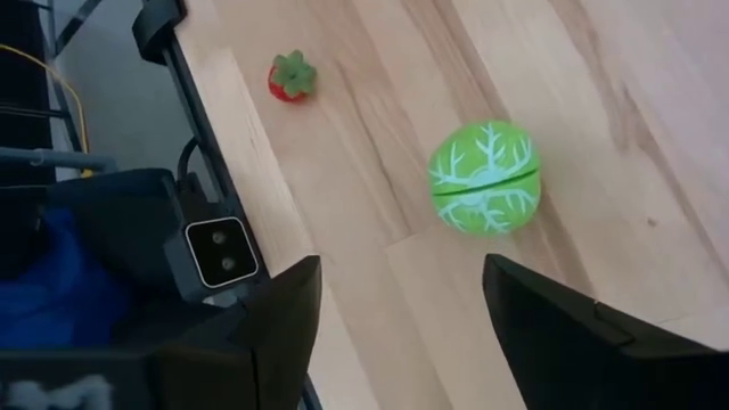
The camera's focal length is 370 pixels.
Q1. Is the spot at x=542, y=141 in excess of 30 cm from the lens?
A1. no

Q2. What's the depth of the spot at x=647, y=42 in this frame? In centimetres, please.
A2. 15.6 cm

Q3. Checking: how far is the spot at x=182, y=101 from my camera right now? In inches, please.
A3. 11.2 in

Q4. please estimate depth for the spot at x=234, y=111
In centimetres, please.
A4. 26.3 cm

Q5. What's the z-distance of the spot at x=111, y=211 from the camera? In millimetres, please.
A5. 580 mm

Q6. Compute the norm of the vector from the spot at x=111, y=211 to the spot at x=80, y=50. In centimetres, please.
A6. 169.3 cm

